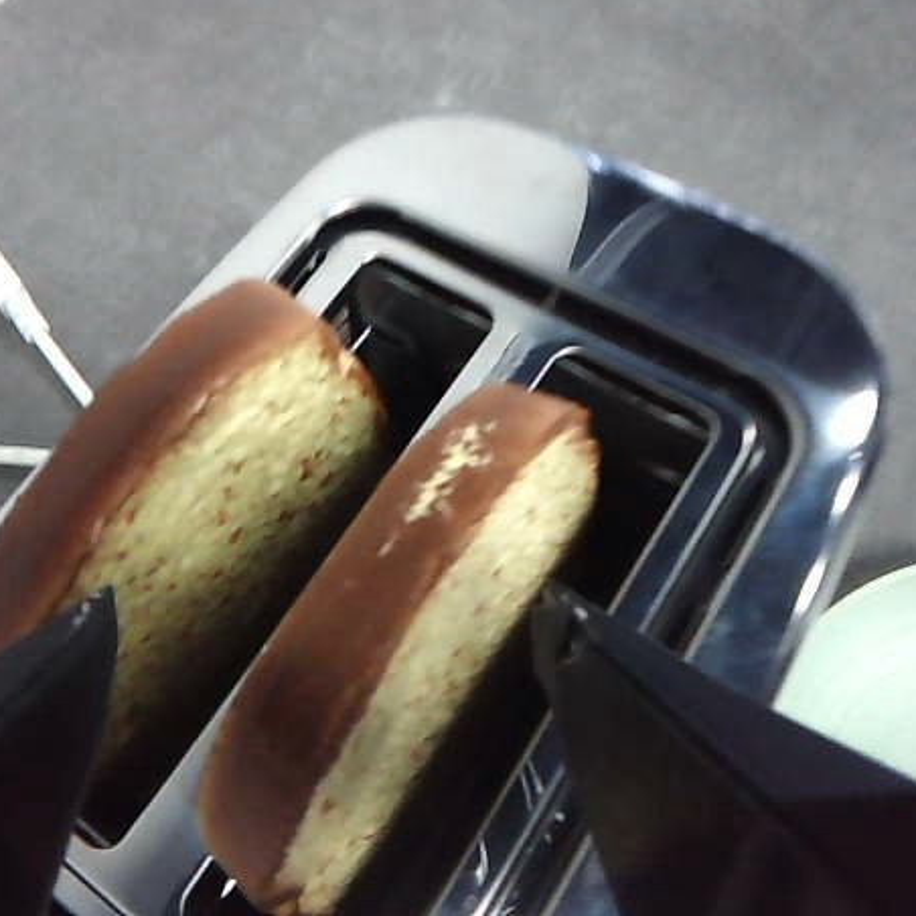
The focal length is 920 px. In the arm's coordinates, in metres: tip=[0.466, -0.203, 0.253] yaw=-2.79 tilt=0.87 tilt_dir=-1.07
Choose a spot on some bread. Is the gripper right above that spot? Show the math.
Bread: at (424, 623)
Going straight down, the gripper lands at: (340, 639)
Offset right in the image ≈ 0.013 m
Offset up in the image ≈ 0.004 m
Image right, in the arm's axes = (cos(yaw), sin(yaw)) = (cos(-2.79), sin(-2.79)) = (-0.939, -0.344)
Image up, in the arm's axes = (-sin(yaw), cos(yaw)) = (0.344, -0.939)
Move = offset right × image right + offset up × image up = 0.013 × (-0.939, -0.344) + 0.004 × (0.344, -0.939) = (-0.011, -0.008) m
New position = tip + move = (0.466, -0.203) + (-0.011, -0.008) = (0.455, -0.211) m
Distance to move = √((-0.011)² + (-0.008)²) = 0.014 m
Lined up (within 0.02 m)? 0.014 < 0.02, so yes
